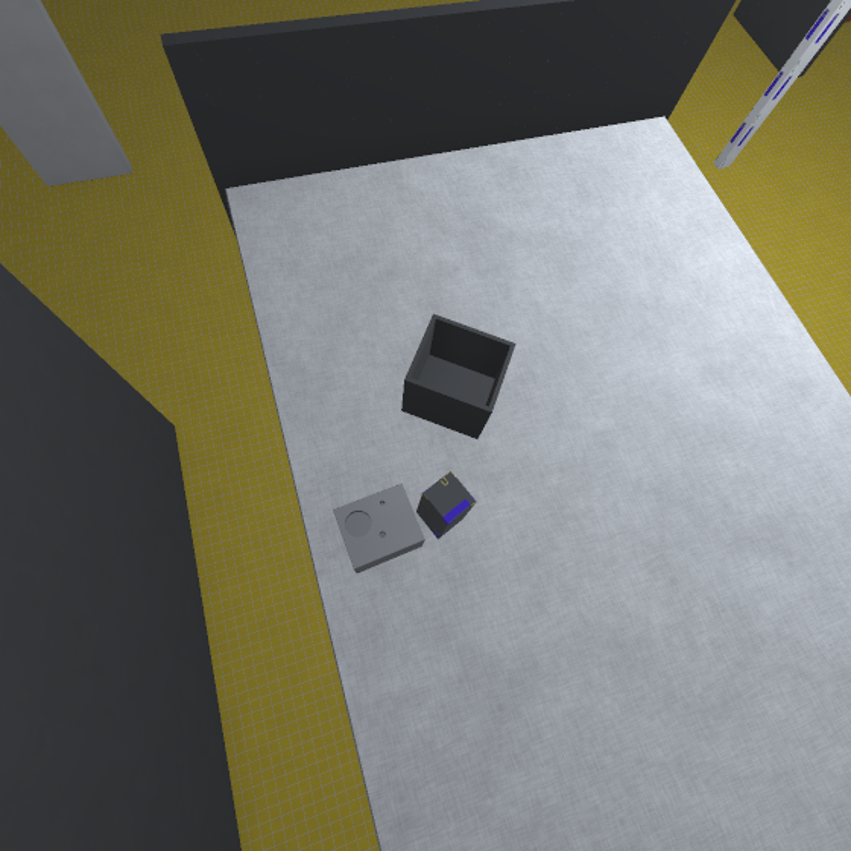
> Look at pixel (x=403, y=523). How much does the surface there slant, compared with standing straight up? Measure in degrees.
90 deg.
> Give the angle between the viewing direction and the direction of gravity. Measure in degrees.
22 deg.
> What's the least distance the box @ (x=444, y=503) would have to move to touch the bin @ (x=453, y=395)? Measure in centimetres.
8.2 cm.
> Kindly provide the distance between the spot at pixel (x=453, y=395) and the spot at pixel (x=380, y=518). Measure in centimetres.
15.5 cm.
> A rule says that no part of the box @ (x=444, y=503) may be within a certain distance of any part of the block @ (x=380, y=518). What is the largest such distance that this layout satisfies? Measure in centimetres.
0.9 cm.
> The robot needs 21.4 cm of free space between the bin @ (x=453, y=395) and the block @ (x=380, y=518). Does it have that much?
No.
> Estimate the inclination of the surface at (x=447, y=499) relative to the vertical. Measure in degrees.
90 deg.
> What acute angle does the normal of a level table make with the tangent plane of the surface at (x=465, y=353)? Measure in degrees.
0 deg.
